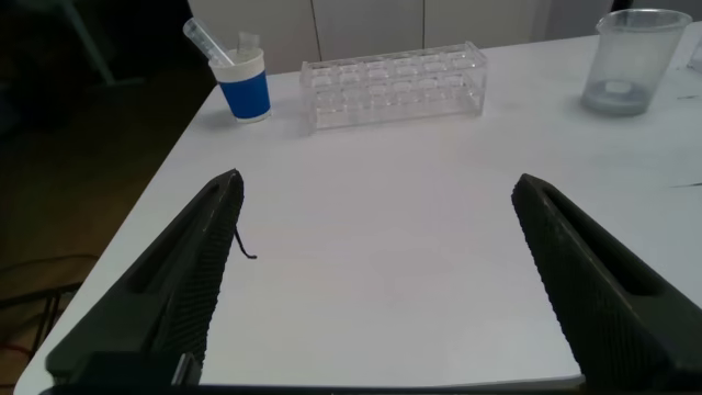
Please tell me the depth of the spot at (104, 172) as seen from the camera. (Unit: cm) 201 cm.
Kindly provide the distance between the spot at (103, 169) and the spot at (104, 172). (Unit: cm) 4 cm.
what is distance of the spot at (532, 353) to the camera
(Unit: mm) 237 mm.
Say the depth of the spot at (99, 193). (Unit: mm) 1853 mm.
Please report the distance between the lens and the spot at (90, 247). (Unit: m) 1.54 m.
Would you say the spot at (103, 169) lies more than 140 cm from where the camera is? Yes.
